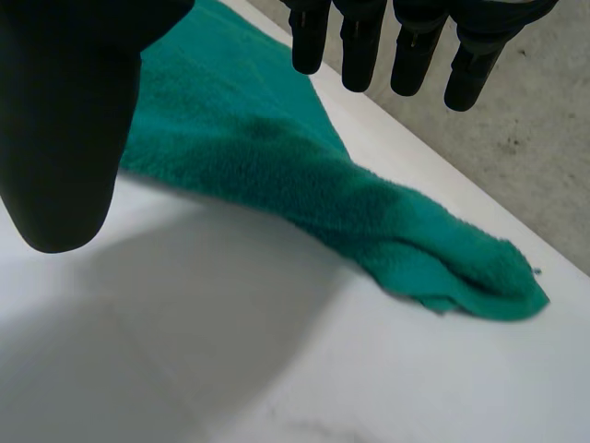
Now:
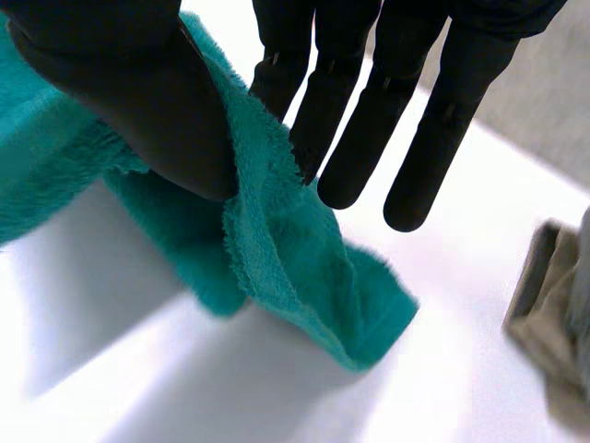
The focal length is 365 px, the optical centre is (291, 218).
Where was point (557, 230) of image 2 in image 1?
out of view
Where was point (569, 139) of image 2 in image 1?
out of view
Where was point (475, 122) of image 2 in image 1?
[519, 222]
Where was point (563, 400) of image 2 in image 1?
out of view
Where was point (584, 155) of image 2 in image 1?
out of view
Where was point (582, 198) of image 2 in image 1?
out of view
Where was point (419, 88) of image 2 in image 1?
[461, 173]
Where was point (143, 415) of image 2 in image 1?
out of view
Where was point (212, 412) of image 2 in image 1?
out of view
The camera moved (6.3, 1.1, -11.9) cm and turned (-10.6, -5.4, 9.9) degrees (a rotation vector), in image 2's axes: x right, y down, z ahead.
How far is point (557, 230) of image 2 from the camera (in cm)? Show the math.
Match in image 1: out of view, so can't triangulate
Estimated depth ~ 36.9 cm
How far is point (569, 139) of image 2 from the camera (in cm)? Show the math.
Match in image 1: out of view, so can't triangulate
Estimated depth ~ 53.9 cm
